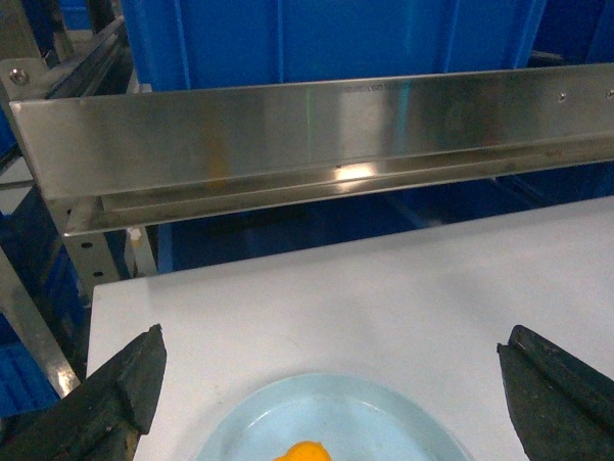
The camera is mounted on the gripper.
1. Find the gripper displacement, left-right and up-down in the camera view, that aligns it with the blue bin @ (x=188, y=43).
8.0 centimetres left and 5.3 centimetres up
2. How much does the wrist need to advance for the fingertips to be even with the blue bin @ (x=188, y=43)?
23.8 centimetres
